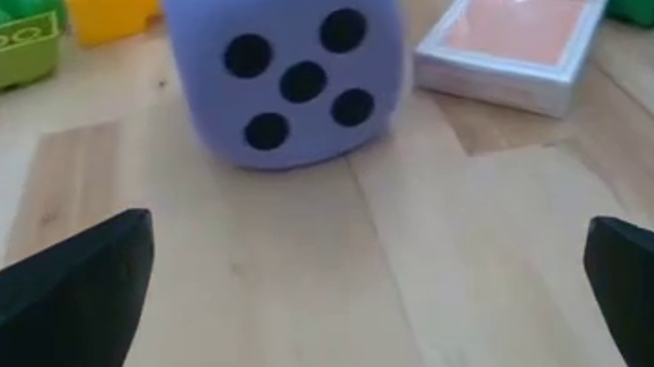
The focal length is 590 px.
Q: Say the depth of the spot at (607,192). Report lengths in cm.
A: Approximately 21.1 cm
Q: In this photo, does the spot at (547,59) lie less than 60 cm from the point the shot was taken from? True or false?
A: True
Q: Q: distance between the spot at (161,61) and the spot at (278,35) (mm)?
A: Approximately 138 mm
